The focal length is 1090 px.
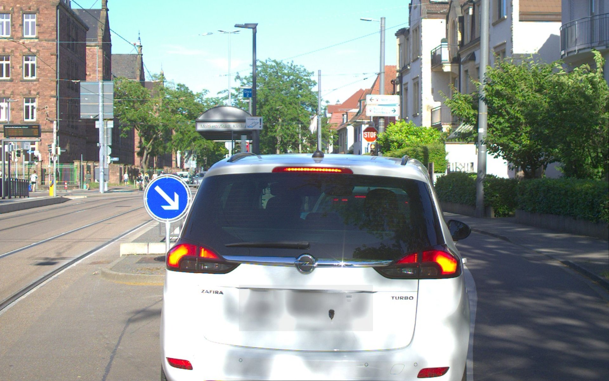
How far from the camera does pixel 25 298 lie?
42.8 ft

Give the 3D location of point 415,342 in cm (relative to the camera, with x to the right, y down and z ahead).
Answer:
(61, 83, 584)

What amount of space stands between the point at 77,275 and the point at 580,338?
786 centimetres

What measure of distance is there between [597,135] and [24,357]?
22329 mm

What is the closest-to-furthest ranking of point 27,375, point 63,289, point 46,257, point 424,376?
point 424,376 → point 27,375 → point 63,289 → point 46,257

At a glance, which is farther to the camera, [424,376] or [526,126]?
[526,126]

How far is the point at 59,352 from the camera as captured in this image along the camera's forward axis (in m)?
9.15

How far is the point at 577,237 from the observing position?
24.6 metres

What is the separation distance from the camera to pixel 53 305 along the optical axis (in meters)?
12.4

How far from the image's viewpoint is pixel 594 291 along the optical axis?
14.8 metres

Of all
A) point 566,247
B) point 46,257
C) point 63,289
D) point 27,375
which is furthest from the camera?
point 566,247

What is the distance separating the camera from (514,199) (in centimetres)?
3409

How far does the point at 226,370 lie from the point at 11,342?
14.8 ft

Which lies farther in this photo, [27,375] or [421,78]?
[421,78]

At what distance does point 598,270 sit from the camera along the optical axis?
55.8 ft

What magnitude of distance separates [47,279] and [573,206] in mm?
15032

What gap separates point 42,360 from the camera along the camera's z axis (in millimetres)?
8869

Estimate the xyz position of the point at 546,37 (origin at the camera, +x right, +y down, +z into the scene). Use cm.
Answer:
(1112, -675, 4956)

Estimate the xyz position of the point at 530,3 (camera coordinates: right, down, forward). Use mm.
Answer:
(10394, -8317, 49571)

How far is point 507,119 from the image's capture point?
34.7 meters

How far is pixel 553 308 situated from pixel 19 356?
6587 millimetres

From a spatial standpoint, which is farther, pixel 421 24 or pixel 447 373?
pixel 421 24

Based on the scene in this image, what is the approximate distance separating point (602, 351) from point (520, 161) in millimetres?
28163
